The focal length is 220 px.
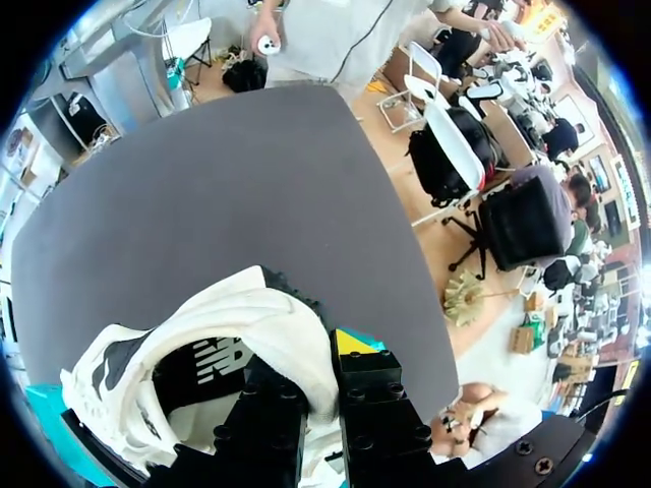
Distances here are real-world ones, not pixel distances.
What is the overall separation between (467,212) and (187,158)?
1.96 meters

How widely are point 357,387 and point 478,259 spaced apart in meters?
1.86

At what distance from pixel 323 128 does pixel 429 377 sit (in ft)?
2.13

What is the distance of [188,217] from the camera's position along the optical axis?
35.6 cm

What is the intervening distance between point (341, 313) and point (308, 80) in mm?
704

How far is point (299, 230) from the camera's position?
0.40 metres

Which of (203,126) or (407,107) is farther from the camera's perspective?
(407,107)

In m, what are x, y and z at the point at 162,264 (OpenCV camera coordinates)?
(-0.304, 0.029, 0.323)

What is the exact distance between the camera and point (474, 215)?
148.4cm

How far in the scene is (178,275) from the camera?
0.33 metres

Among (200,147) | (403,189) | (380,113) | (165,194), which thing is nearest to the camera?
(165,194)

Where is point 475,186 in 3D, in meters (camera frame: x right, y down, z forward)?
(0.615, -0.254, 0.686)

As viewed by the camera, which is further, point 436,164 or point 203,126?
point 436,164

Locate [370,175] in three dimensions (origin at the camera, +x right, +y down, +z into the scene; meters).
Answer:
(0.109, -0.171, 0.469)

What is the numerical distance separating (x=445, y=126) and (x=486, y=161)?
8.77 inches

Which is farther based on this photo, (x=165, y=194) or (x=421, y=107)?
(x=421, y=107)

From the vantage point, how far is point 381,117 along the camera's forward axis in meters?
1.62

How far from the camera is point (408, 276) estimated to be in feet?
1.41

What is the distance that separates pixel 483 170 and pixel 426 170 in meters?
0.34

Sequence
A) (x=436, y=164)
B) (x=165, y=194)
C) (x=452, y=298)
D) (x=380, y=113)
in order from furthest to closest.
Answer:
(x=380, y=113) → (x=452, y=298) → (x=436, y=164) → (x=165, y=194)

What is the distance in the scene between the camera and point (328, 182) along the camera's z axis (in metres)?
0.44

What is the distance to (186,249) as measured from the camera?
342mm

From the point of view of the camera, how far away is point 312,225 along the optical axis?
40.8 cm
